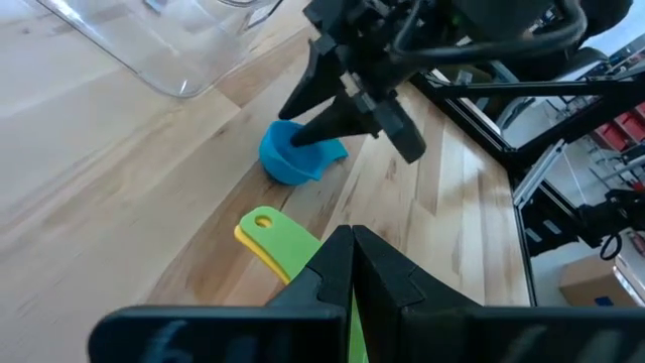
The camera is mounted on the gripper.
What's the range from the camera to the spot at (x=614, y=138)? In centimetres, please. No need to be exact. 521 cm
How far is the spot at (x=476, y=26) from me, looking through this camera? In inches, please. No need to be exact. 8 in
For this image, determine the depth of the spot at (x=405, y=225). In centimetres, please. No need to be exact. 38 cm
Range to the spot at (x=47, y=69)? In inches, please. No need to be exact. 9 in
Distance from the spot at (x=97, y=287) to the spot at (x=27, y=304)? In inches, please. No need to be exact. 1 in
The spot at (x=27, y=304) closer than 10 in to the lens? yes
